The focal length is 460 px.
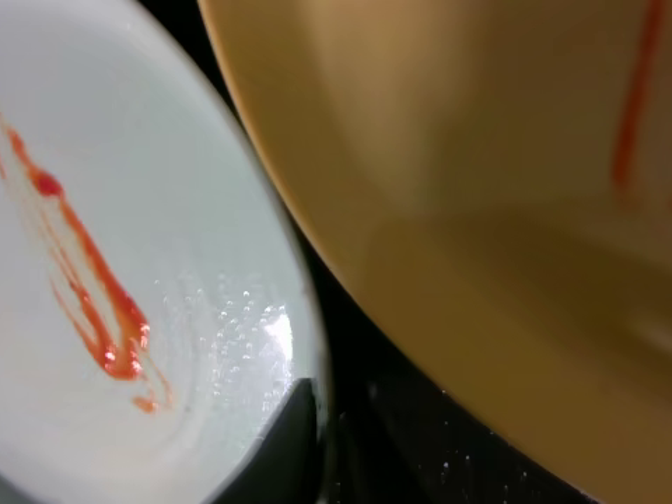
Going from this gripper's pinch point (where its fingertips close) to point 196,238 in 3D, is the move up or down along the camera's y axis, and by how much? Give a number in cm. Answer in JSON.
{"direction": "up", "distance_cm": 3.8}

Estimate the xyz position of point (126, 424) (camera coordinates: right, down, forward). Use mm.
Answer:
(-64, 53, 136)

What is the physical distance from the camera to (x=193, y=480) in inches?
5.18

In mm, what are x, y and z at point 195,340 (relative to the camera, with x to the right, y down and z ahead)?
(-36, 22, 114)

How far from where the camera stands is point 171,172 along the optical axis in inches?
3.97

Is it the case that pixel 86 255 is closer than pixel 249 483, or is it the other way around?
pixel 249 483

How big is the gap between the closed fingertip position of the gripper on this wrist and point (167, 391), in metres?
0.05

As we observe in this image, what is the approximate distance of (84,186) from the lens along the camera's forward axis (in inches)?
4.36

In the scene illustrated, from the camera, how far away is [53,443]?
0.490 feet

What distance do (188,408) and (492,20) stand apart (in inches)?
4.56

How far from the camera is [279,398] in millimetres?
110

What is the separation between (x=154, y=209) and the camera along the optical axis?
0.345ft

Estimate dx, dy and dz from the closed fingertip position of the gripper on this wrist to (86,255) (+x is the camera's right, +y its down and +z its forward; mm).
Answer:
(-63, -34, 22)

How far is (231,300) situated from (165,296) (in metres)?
0.02

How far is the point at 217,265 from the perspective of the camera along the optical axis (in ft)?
0.34

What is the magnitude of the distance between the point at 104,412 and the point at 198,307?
59 mm

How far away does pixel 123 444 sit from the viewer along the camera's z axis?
0.456ft

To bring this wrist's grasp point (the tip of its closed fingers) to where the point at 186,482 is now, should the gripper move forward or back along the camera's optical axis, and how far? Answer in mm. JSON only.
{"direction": "forward", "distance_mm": 38}

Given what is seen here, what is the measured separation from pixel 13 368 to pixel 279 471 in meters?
0.13

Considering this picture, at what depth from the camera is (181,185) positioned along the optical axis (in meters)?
0.10

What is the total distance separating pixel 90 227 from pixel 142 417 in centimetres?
5.9

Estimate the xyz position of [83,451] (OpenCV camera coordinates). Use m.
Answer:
(-0.083, 0.066, 0.146)

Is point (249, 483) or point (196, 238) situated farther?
point (196, 238)

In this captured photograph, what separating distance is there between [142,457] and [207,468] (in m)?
0.03

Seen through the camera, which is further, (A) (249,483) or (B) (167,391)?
(B) (167,391)
